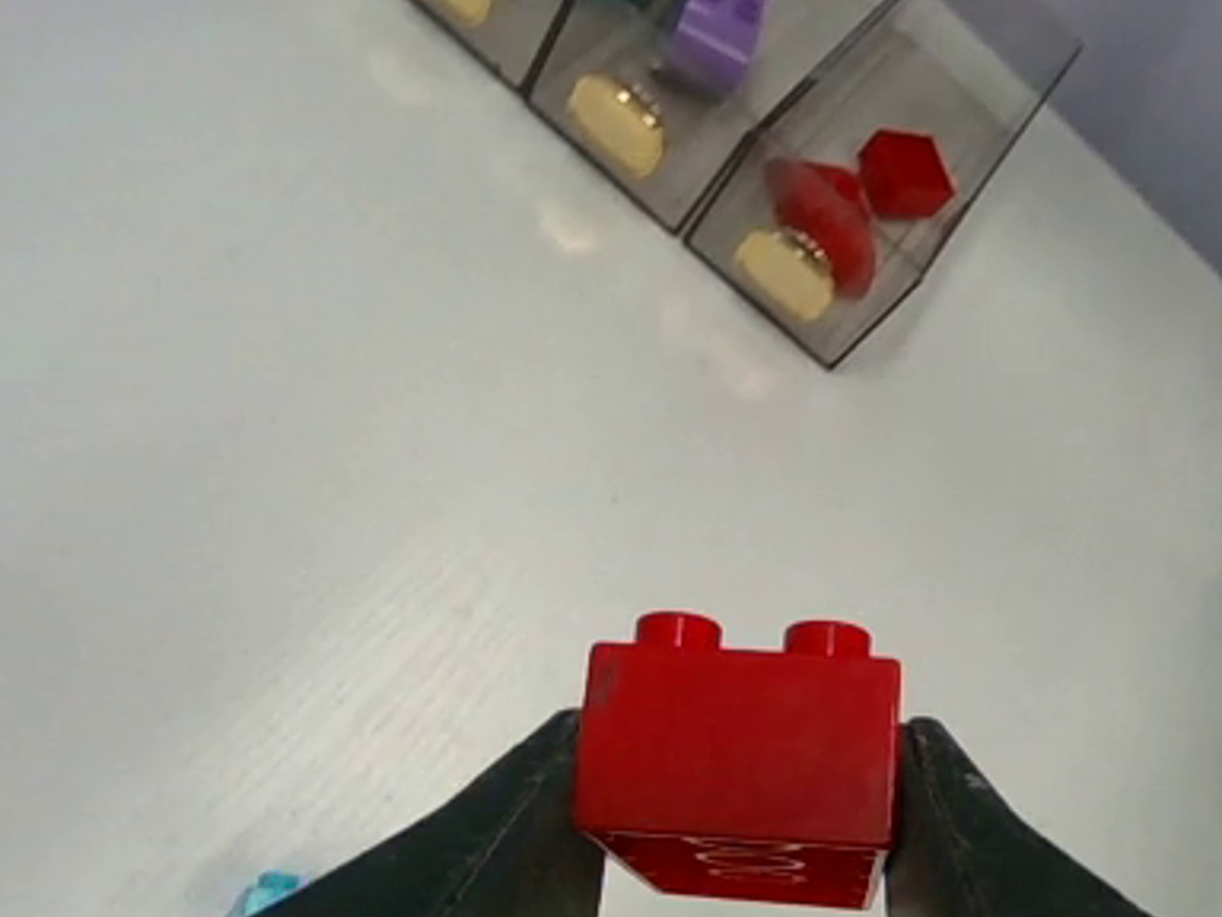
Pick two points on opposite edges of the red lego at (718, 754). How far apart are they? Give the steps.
True size: about 3.1 cm
Opposite edges: (581, 742), (895, 770)
Size in the image = sqrt((895 - 581)^2 + (770 - 742)^2) = 315 px
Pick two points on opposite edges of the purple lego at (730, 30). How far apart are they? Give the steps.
True size: about 3.4 cm
Opposite edges: (679, 10), (759, 41)
Size in the image = sqrt((759 - 679)^2 + (41 - 10)^2) = 86 px
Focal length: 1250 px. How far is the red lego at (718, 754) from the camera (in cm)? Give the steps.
Depth = focal length * true size / size in the image = 1250 * 3.1 / 315 = 12.3 cm
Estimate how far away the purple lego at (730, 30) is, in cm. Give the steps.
Depth = focal length * true size / size in the image = 1250 * 3.4 / 86 = 49.4 cm
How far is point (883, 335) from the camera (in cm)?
52.3
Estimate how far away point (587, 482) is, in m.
0.418
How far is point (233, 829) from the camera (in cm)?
31.9
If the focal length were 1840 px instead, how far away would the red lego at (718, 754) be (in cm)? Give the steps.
Depth = focal length * true size / size in the image = 1840 * 3.1 / 315 = 18.1 cm
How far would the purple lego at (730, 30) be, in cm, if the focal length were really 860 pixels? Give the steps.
Depth = focal length * true size / size in the image = 860 * 3.4 / 86 = 34.0 cm
